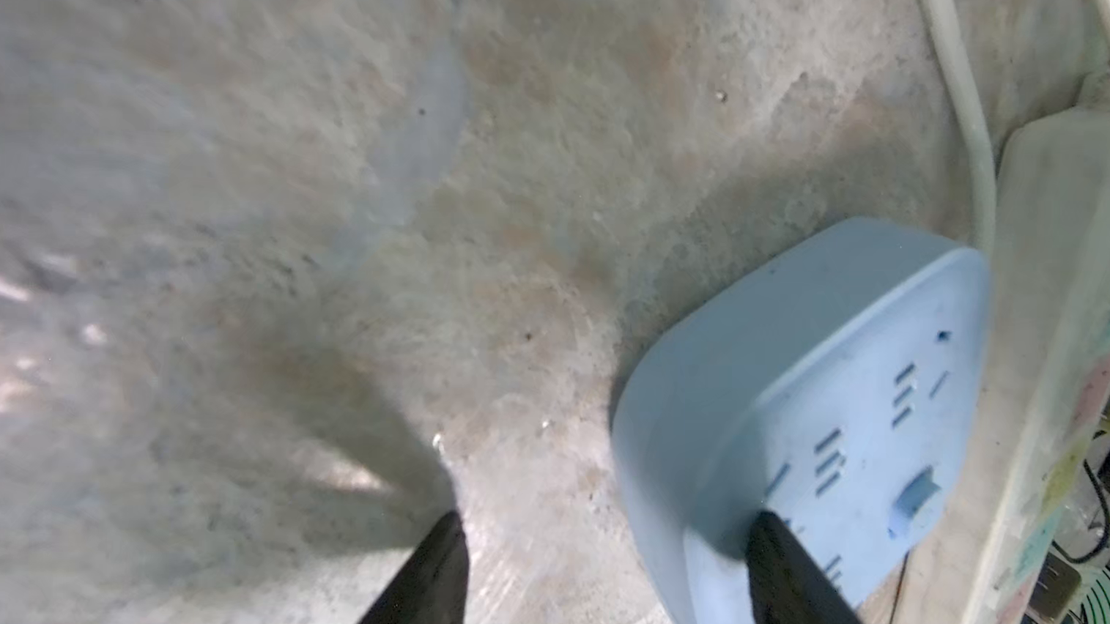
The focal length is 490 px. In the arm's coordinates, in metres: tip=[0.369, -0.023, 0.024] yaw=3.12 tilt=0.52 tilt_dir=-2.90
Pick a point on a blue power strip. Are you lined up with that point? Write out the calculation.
Blue power strip: at (786, 365)
Going straight down, the gripper lands at: (572, 477)
Offset right in the picture ~ 0.032 m
Offset up in the picture ~ 0.031 m
Picture right, in the arm's axes = (cos(yaw), sin(yaw)) = (cos(3.12), sin(3.12)) = (-1.000, 0.022)
Picture up, in the arm's axes = (-sin(yaw), cos(yaw)) = (-0.022, -1.000)
Move = offset right * picture right + offset up * picture up = 0.032 * (-1.000, 0.022) + 0.031 * (-0.022, -1.000) = (-0.033, -0.030) m
Target = tip + move = (0.369, -0.023) + (-0.033, -0.030) = (0.336, -0.053) m
Length of the move = sqrt((-0.033)**2 + (-0.030)**2) = 0.045 m
Lined up (within 0.02 m)? 0.045 >= 0.02, so no
